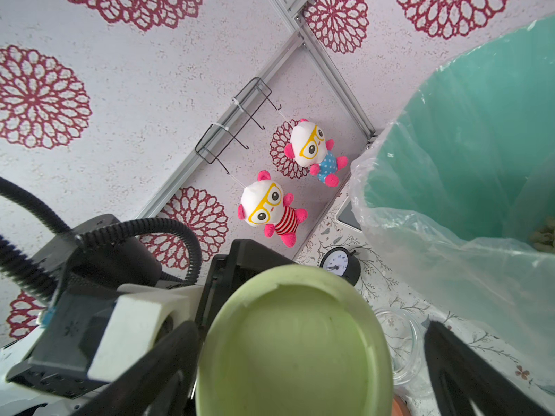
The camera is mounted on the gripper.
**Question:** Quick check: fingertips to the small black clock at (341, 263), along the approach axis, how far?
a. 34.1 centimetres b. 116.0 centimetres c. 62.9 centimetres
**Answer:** a

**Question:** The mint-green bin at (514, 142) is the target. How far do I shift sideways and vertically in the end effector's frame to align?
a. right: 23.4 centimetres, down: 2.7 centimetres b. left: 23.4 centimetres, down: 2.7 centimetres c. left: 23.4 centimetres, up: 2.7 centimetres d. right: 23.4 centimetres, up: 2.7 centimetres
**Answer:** d

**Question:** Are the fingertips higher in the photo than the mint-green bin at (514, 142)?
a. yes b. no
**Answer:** b

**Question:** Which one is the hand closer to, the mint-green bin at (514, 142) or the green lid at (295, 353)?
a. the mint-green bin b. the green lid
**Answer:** b

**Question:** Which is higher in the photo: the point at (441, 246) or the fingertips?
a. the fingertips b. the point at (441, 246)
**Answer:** b

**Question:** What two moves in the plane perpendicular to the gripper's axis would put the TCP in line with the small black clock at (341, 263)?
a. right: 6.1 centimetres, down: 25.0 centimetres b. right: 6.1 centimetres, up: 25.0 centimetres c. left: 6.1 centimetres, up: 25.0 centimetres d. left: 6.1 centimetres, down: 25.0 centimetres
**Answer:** a

